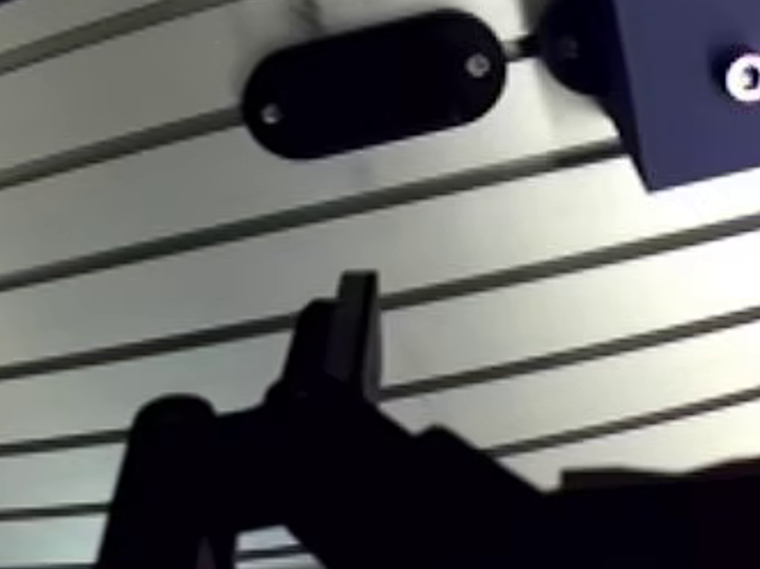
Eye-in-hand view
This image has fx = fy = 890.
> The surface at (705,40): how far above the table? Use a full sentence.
The surface at (705,40) is 69 millimeters above the table.
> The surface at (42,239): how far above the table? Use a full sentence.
Relative to the table, the height of the surface at (42,239) is 0 millimeters.
